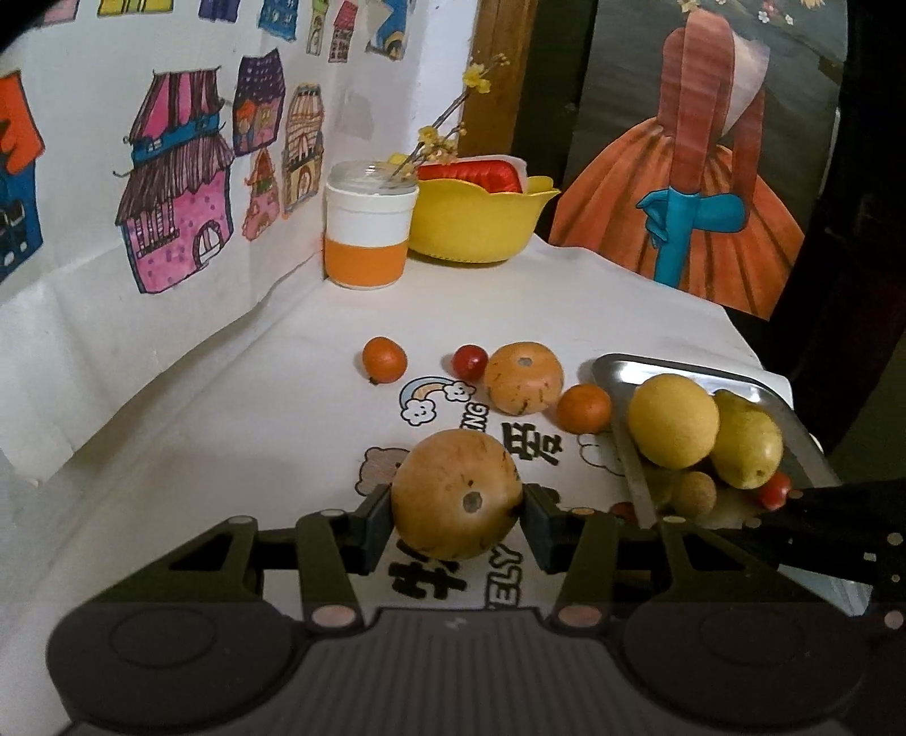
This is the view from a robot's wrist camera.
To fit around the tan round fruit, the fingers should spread five centimetres.
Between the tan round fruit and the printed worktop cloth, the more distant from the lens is the printed worktop cloth.
